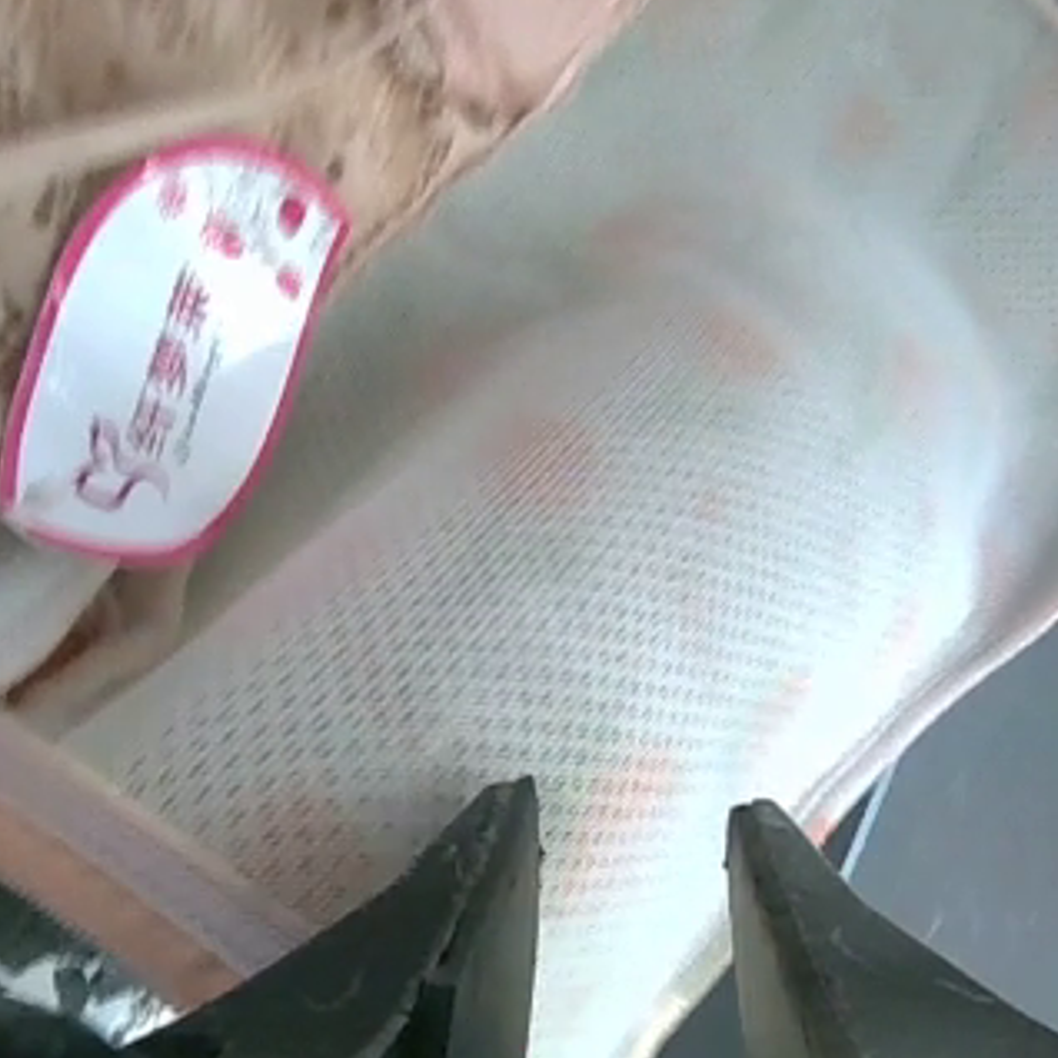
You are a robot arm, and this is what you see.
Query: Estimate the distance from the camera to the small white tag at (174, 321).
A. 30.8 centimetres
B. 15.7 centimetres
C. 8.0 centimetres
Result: B.
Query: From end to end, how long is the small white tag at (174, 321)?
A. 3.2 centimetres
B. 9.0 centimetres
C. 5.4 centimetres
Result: C.
